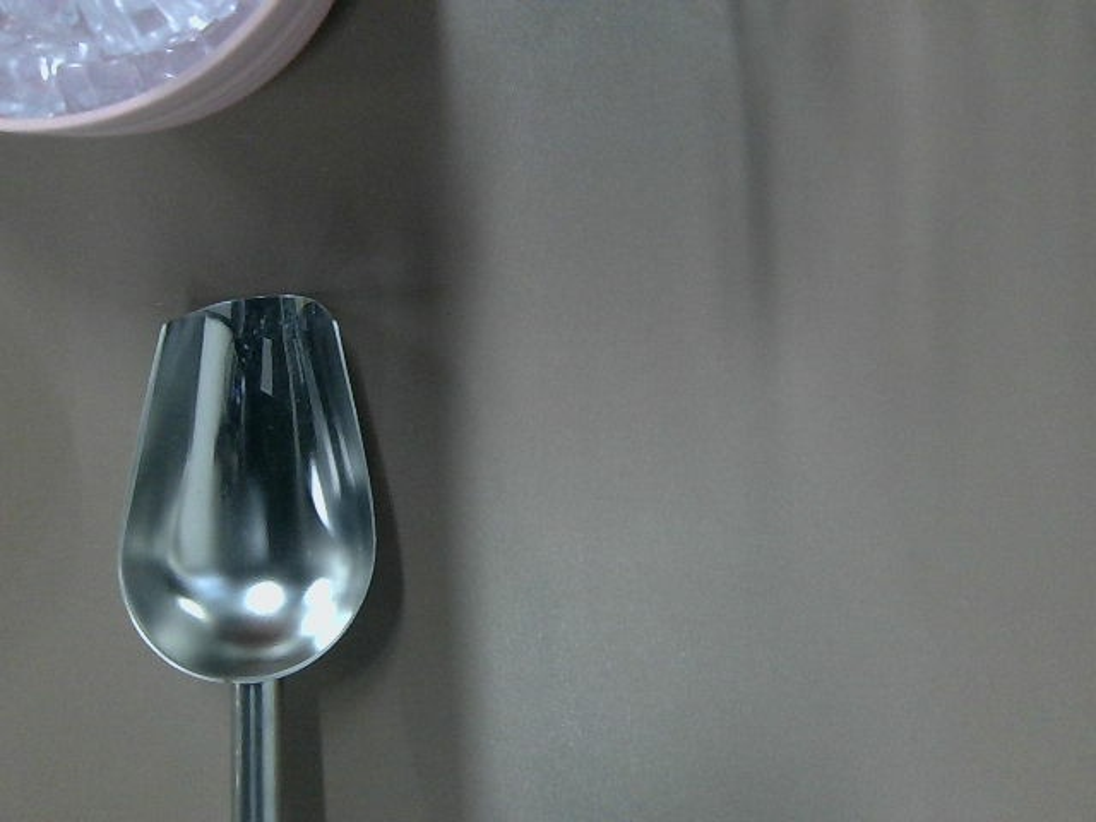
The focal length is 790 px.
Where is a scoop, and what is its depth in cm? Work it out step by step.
Location: (249, 540)
Edge pixels: (124, 534), (370, 576)
Size in the image = sqrt((370 - 124)**2 + (576 - 534)**2) = 250 px
Real size ~ 9.5 cm
Distance = focal length * real size / size in the image = 790 * 9.5 / 250 = 30.0 cm
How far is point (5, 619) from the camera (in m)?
0.343
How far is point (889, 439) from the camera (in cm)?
32.4
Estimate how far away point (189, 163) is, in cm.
32.4
